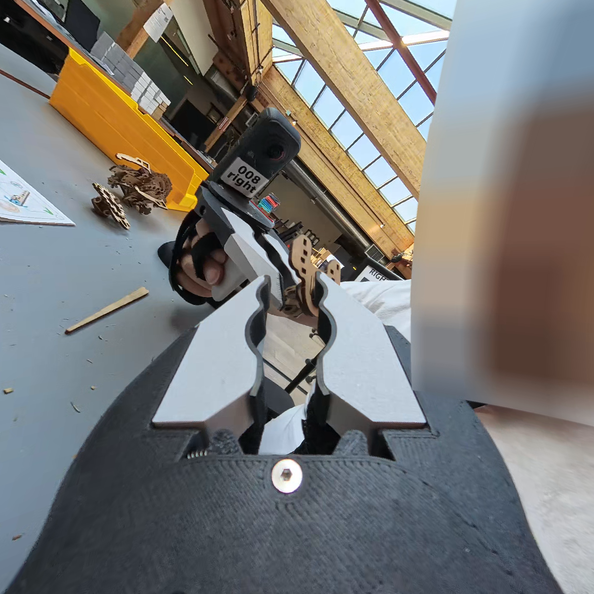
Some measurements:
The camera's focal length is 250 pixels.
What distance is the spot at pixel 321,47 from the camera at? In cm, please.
roughly 364.7 centimetres
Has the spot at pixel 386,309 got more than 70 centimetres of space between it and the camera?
no
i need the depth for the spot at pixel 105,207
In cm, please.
roughly 30.6 centimetres
